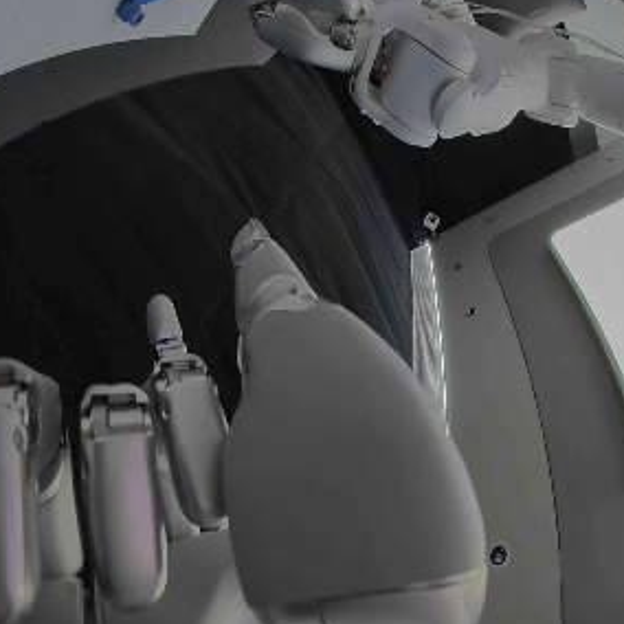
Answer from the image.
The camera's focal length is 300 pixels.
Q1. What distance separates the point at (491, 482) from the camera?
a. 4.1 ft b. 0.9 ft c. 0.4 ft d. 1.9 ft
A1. a. 4.1 ft

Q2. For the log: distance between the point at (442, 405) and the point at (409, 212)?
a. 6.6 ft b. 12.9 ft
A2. a. 6.6 ft

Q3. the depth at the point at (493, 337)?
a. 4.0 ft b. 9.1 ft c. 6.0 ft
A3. c. 6.0 ft

